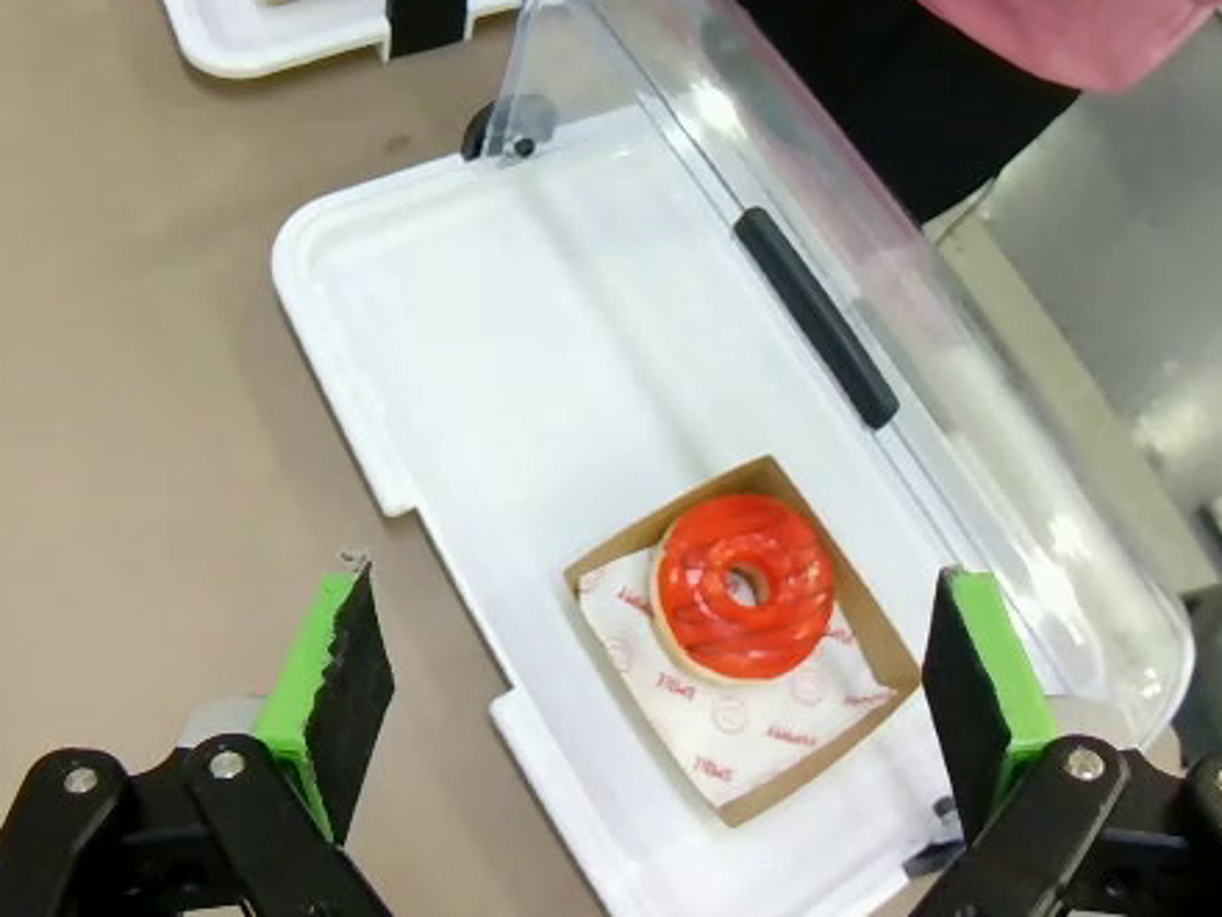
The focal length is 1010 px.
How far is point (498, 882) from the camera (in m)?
0.402
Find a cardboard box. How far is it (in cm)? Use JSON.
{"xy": [890, 657], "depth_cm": 47.6}
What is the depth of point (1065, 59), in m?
0.751
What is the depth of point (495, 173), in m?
0.577
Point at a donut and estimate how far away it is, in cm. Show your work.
Location: (740, 537)
Edge pixels: (742, 496), (742, 679)
Span in the image = 679 - 496 = 183 px
Actual span ≈ 8.9 cm
Depth = focal length · actual span / span in the image = 1010 · 8.9 / 183 = 49.1 cm
